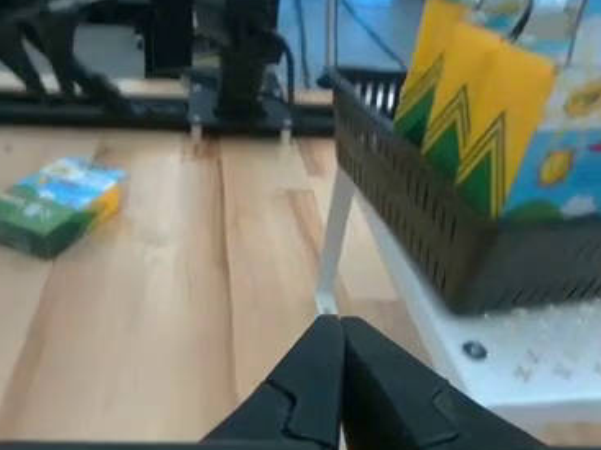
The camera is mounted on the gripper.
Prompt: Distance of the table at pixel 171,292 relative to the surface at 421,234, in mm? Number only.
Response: 251

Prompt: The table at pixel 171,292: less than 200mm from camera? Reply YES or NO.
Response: NO

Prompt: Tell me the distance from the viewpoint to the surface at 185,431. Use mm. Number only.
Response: 307

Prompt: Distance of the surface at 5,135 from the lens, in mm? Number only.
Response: 595

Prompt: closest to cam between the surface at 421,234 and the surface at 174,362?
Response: surface at 421,234

